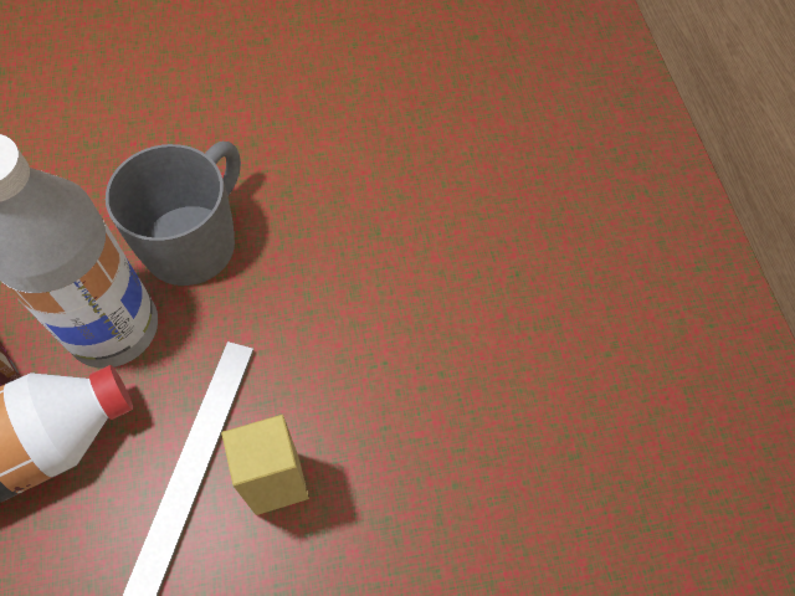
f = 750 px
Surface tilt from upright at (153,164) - 1°
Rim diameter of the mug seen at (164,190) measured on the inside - 7 cm
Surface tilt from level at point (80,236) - 64°
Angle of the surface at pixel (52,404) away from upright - 57°
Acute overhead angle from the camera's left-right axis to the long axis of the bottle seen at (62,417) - 29°
